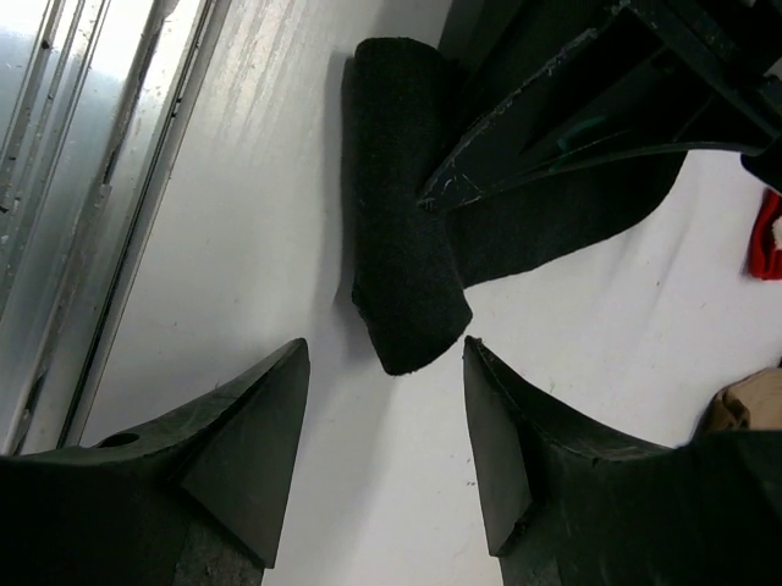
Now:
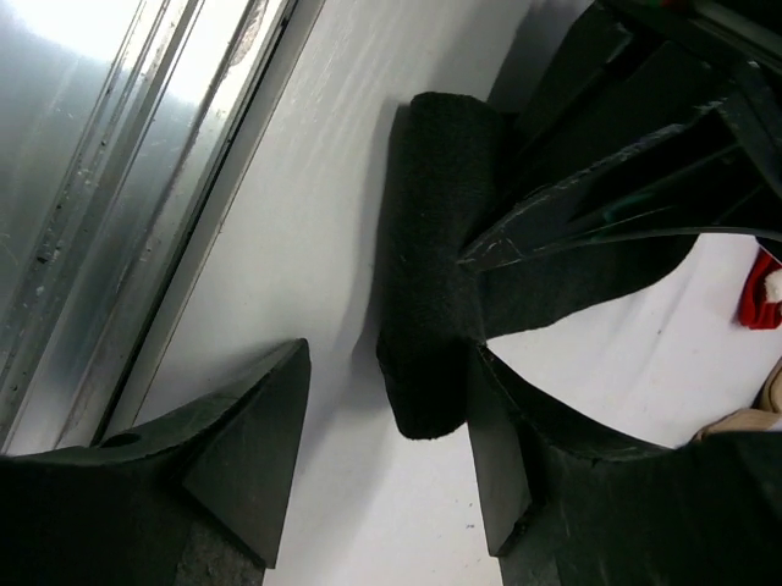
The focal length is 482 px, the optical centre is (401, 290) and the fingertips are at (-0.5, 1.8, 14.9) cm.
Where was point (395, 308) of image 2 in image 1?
[360, 250]
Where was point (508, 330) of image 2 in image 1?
[489, 276]
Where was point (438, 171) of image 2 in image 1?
[382, 112]
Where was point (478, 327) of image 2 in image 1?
[448, 264]
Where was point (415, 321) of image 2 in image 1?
[379, 260]
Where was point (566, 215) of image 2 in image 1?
[517, 145]
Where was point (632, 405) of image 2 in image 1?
[638, 362]
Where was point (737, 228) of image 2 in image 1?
[695, 144]
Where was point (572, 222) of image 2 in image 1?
[526, 153]
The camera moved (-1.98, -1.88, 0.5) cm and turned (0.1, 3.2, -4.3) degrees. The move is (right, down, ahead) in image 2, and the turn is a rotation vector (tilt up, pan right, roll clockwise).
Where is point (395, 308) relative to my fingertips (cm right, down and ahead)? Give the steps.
In image 1: (360, 250)
Lens distortion: small
With the camera's turn undone = (360, 250) rotated by (-0.1, -3.2, 4.3) degrees = (336, 247)
Disparity in y = 247 - 308 = -61 px
Pixels from centre = 247 - 290 = -43 px
Depth = (focal length * move down - pixels from centre * move ahead) / disparity = (482 * (-1.88) - (-43) * 0.5) / (-61) = (-906.16 - (-21.5)) / (-61) = -884.66 / (-61) = 14.5 cm
Right of the camera = (x - centre x) * depth / focal length = (395 - 401) * 14.5 / 482 = -0.2 cm
Down from the camera = (y - centre y) * depth / focal length = (308 - 290) * 14.5 / 482 = 0.5 cm
From the fingertips = (right, down, depth) - fingertips = (-0.2, 0.5, 14.5) - (-0.5, 1.8, 14.9) = (0.3, -1.3, -0.4) cm
Is that point where the fingertips would close? maybe
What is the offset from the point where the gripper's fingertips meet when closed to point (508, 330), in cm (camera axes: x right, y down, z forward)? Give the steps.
In image 1: (489, 276)
Lens distortion: small
With the camera's turn undone = (489, 276) rotated by (-0.1, -3.2, 4.3) degrees = (462, 283)
Disparity in y = 283 - 330 = -47 px
Pixels from centre = 283 - 290 = -7 px
Depth = (focal length * move down - pixels from centre * move ahead) / disparity = (482 * (-1.88) - (-7) * 0.5) / (-47) = (-906.16 - (-3.5)) / (-47) = -902.66 / (-47) = 19.2 cm
Right of the camera = (x - centre x) * depth / focal length = (508 - 401) * 19.2 / 482 = 4.3 cm
Down from the camera = (y - centre y) * depth / focal length = (330 - 290) * 19.2 / 482 = 1.6 cm
From the fingertips = (right, down, depth) - fingertips = (4.3, 1.6, 19.2) - (-0.5, 1.8, 14.9) = (4.8, -0.2, 4.3) cm
Is that point where the fingertips would close? no
